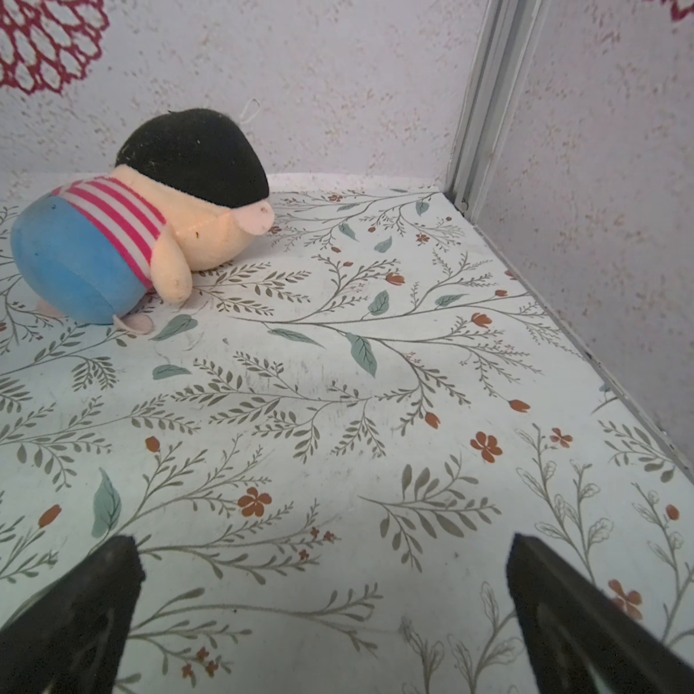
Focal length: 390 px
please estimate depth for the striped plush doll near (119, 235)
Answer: 234 mm
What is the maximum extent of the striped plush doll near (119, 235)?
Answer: 167 mm
